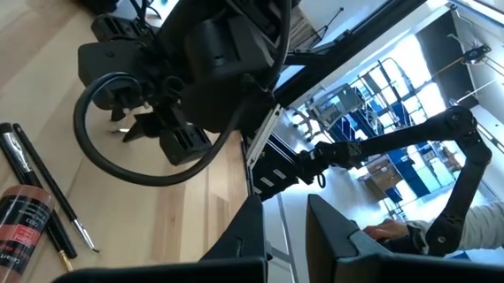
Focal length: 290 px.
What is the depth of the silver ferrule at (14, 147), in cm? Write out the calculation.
Real span: about 4.0 cm
Edge pixels: (6, 133), (29, 171)
Span in the image = sqrt((29 - 6)^2 + (171 - 133)^2) = 44 px
Distance = focal length * real span / span in the image = 290 * 4.0 / 44 = 26.4 cm
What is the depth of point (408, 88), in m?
4.50
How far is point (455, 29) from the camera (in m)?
4.32
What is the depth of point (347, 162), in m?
0.72
